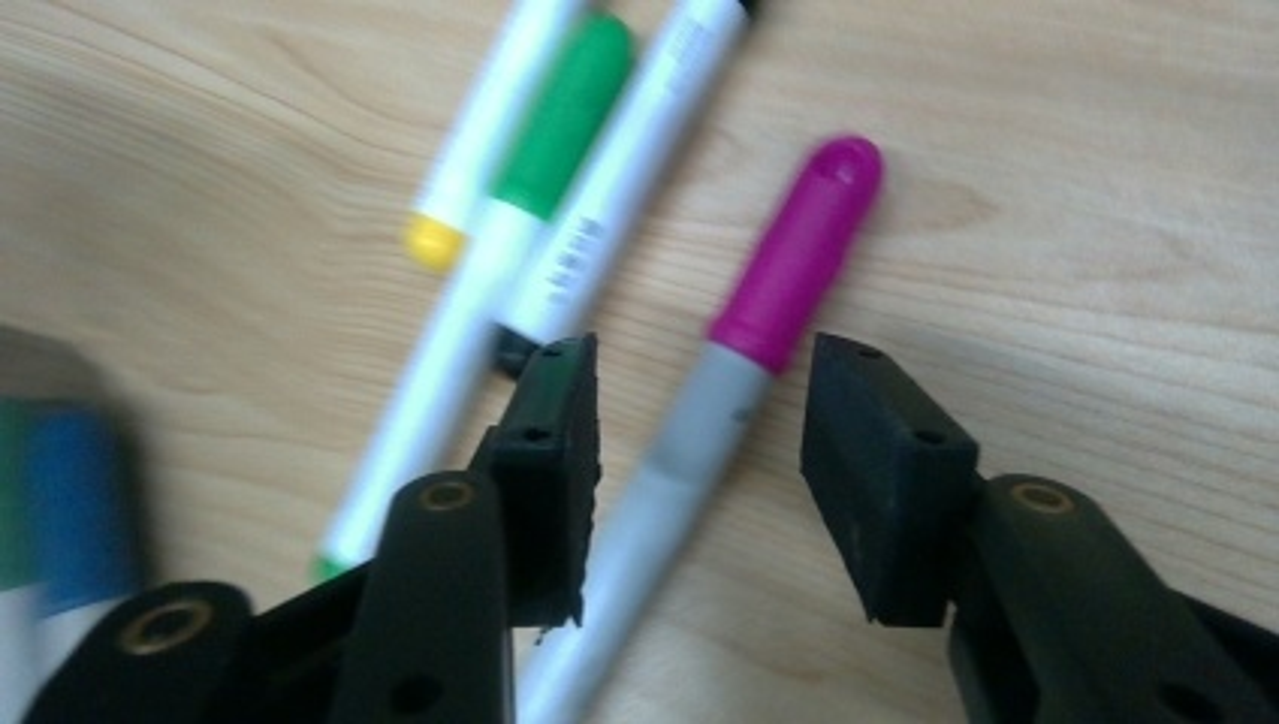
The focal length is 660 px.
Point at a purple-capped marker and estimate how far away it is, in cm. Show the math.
Location: (758, 330)
Opposite edges: (667, 416), (732, 453)
Size in the image = √((732 - 667)² + (453 - 416)²) = 75 px
Physical size ≈ 1.4 cm
Depth = focal length × physical size / size in the image = 660 × 1.4 / 75 = 12.3 cm
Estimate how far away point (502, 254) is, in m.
0.134
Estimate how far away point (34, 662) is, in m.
0.144
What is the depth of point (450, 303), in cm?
13.5
